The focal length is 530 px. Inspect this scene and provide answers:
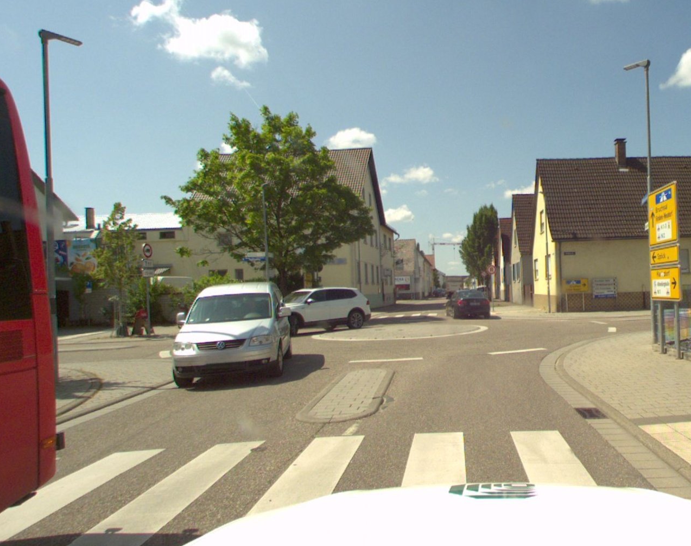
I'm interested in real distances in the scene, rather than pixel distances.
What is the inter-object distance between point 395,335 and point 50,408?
41.3 ft

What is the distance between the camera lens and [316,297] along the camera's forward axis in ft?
66.7

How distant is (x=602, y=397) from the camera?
20.9ft

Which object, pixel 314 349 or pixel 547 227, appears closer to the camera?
pixel 314 349

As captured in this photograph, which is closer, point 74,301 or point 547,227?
point 74,301

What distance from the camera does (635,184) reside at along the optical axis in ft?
88.8

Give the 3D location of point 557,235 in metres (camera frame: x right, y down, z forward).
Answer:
(10.97, -1.97, 25.50)

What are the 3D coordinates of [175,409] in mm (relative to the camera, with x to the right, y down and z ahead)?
(-2215, 1882, 8163)

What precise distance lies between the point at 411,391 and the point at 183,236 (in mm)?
39091

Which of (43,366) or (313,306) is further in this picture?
(313,306)

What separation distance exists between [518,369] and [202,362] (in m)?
5.40

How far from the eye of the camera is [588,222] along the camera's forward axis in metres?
25.9

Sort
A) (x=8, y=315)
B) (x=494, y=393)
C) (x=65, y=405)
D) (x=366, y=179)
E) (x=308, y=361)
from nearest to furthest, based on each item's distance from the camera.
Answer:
(x=8, y=315) < (x=65, y=405) < (x=494, y=393) < (x=308, y=361) < (x=366, y=179)

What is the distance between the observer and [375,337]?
16.0 meters

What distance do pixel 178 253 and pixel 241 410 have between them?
67.0ft

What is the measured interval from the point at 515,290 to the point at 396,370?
37.5 meters

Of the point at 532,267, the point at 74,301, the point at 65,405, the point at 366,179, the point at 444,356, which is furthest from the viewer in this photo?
the point at 366,179

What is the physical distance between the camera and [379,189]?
49.8 meters

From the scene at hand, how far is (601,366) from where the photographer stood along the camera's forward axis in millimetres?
8524

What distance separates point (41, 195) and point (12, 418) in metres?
1.38

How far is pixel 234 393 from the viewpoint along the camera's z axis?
9.11m

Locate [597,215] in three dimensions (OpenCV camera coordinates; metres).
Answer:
(13.60, -3.15, 26.13)

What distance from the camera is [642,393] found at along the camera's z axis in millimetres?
6189
